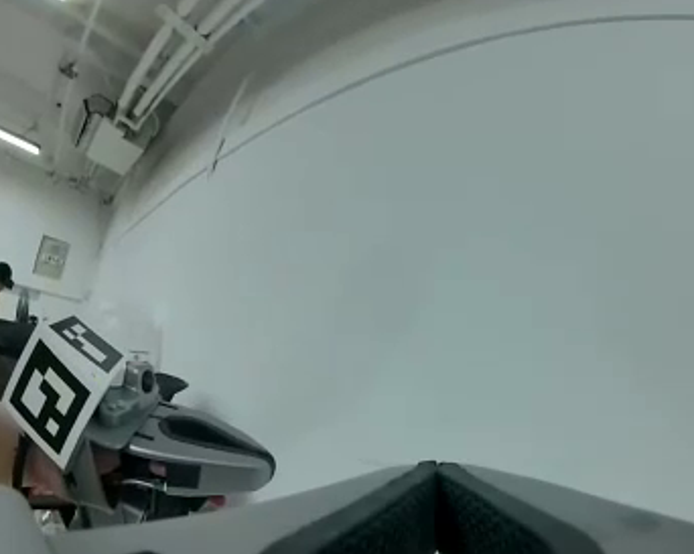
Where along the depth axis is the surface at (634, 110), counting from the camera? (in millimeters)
391

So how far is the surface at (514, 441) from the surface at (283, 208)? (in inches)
34.6

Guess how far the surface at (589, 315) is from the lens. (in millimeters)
364

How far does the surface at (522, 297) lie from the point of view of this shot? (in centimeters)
44.3

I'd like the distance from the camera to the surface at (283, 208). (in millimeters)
975

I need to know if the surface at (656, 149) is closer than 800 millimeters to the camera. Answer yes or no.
yes

